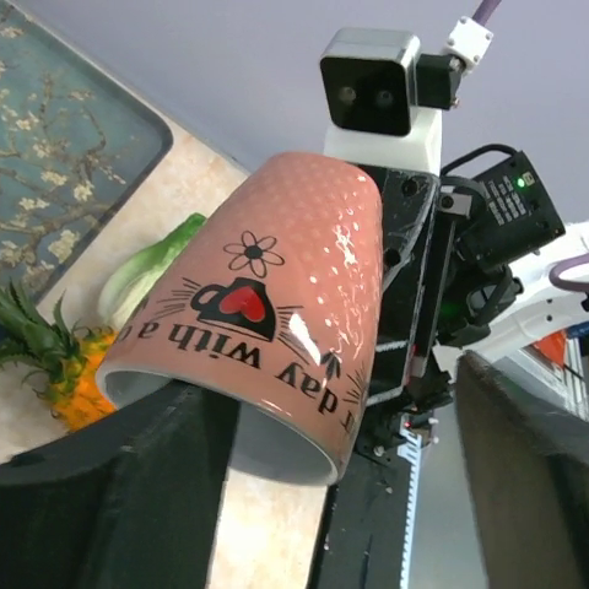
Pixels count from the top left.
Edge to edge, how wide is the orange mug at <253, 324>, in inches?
Approx. 2.2 inches

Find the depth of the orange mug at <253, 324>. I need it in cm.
Approx. 12.0 centimetres

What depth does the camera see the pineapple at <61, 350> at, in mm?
Approx. 464 millimetres

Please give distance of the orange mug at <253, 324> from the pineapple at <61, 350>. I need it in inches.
Approx. 16.3 inches

